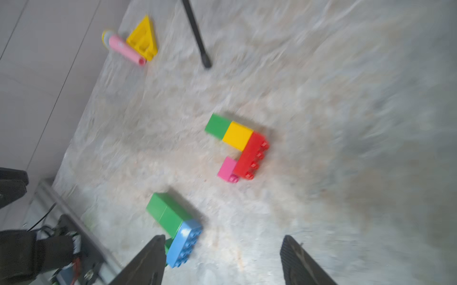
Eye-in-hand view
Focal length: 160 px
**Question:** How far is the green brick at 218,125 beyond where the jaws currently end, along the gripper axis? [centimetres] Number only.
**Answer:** 18.6

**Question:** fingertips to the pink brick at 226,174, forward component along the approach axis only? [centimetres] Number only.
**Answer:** 13.5

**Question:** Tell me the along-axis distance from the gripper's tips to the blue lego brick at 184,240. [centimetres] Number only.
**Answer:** 9.7

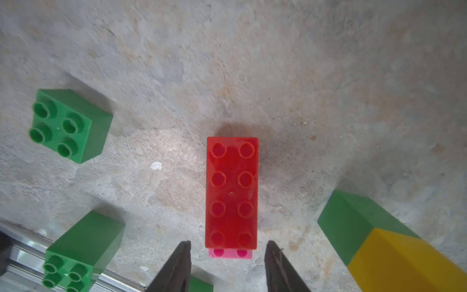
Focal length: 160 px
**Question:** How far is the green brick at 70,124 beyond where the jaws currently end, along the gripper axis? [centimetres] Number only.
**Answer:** 3.5

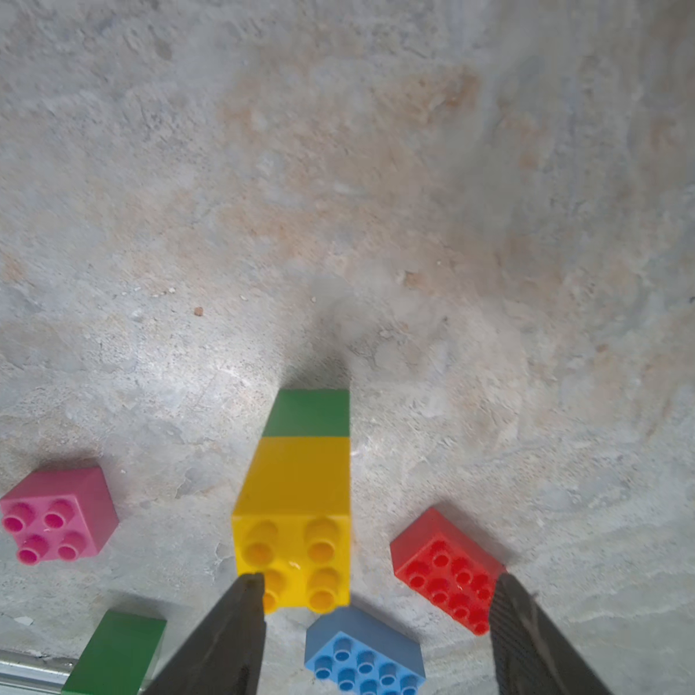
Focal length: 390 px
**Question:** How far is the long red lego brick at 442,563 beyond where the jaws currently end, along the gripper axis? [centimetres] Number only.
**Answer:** 6.8

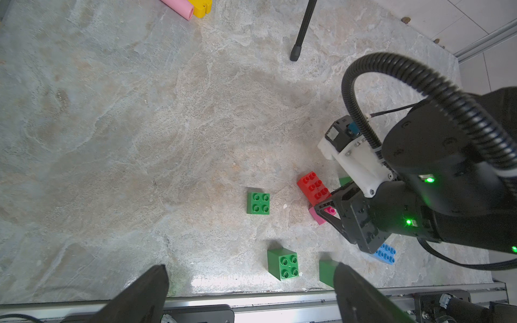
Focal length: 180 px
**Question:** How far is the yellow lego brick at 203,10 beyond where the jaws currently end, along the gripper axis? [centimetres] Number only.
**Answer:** 32.0

